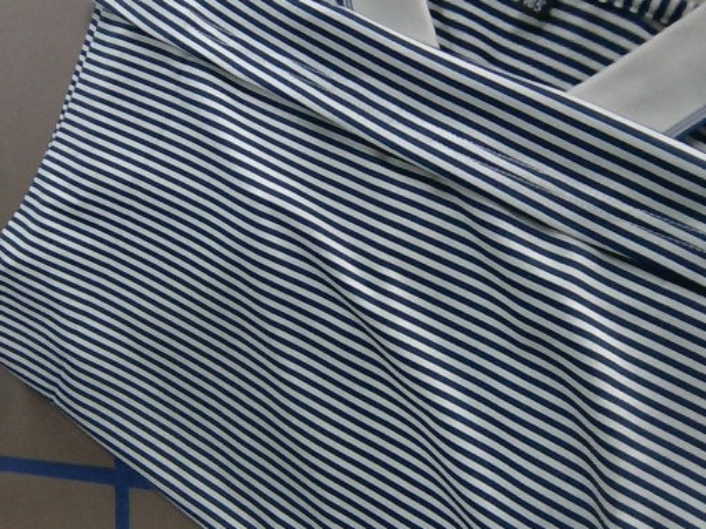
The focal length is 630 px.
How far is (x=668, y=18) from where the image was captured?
27.5cm

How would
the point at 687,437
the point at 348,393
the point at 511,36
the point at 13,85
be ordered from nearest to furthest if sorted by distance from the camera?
the point at 687,437
the point at 511,36
the point at 348,393
the point at 13,85

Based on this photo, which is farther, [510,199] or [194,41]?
[194,41]

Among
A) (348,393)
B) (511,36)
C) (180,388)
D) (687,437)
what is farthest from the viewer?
(180,388)

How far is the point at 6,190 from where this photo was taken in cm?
38.6

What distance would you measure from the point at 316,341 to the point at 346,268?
4.1 cm

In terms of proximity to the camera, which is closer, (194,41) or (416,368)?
(416,368)

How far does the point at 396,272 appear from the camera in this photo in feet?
1.002

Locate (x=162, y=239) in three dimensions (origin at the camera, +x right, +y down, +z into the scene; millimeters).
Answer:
(-106, -14, 350)

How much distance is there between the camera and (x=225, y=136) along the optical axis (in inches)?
13.12

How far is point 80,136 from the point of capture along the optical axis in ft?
1.182

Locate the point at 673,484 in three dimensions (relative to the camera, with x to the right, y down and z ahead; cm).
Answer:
(13.3, 9.1, 26.8)

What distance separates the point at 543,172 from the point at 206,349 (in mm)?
194

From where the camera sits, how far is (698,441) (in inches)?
10.50

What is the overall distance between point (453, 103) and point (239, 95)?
113 mm

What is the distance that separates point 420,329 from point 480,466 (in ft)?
0.223

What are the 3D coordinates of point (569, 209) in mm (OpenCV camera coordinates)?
(94, -24, 282)

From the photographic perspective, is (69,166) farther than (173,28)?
Yes

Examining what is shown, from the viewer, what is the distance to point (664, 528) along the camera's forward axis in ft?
0.877

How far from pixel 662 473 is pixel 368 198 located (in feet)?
0.575

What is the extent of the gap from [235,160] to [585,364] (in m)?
0.196

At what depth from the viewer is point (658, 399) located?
272 mm

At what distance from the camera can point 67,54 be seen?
1.222 feet
